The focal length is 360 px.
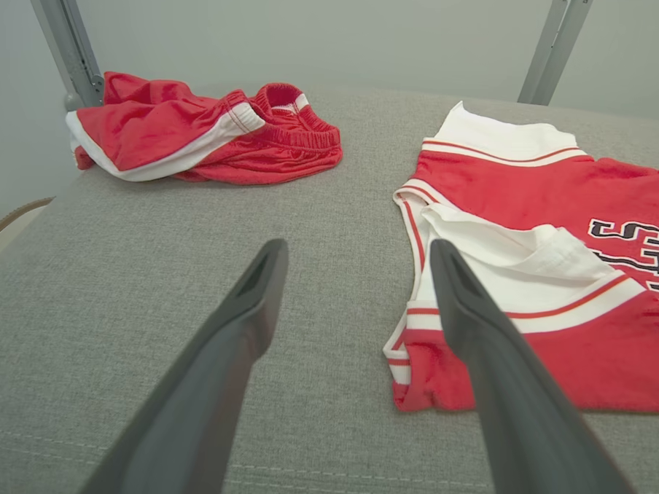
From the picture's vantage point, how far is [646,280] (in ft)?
0.786

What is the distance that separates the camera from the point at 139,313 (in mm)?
227

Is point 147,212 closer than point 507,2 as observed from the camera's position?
Yes

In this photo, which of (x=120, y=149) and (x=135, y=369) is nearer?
(x=135, y=369)

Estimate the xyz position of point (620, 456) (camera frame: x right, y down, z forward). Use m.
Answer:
(0.160, 0.116, 0.184)

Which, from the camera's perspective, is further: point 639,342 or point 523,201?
point 523,201

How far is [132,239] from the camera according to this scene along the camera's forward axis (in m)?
0.267

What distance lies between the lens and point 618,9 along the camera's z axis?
24.15 inches

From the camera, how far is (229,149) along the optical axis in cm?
29.5

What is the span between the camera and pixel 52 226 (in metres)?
0.287

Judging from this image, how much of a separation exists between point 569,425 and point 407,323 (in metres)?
0.151

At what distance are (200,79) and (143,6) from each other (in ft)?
0.559

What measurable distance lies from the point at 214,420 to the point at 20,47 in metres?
0.828

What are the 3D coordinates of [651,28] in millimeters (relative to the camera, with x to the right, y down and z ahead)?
(636, -433, 622)

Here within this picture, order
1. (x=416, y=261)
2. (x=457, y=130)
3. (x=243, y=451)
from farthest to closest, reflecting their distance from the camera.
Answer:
(x=457, y=130)
(x=416, y=261)
(x=243, y=451)

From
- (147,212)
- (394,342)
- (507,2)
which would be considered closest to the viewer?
(394,342)

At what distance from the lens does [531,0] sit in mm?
627

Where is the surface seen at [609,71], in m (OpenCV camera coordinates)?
(0.593, -0.373, 0.689)

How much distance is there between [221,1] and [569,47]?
71.6 cm

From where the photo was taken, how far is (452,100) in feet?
1.503

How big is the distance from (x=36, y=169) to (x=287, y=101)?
21.54 inches

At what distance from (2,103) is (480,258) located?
29.98 inches

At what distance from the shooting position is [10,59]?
22.65 inches
